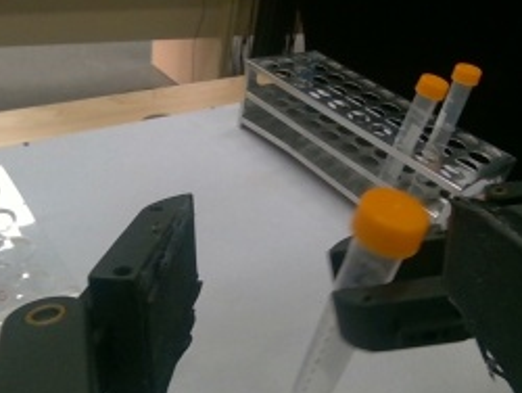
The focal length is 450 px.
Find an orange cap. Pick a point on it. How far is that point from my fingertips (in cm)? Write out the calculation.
Where the fingertips would meet: at (316, 247), depth ~ 11.2 cm
Orange cap: at (391, 222), depth ~ 12.7 cm
Forward = object depth - fingertip depth = 12.7 - 11.2 = 1.5 cm
Right of the fingertips ~ 2.2 cm
Down from the fingertips ~ -0.6 cm
Total distance = sqrt(forward**2 + right**2 + down**2) = sqrt(1.5**2 + 2.2**2 + (-0.6)**2) = 2.7 cm
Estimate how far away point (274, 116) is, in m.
0.459
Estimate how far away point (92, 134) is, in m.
0.416
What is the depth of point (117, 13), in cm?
149.2
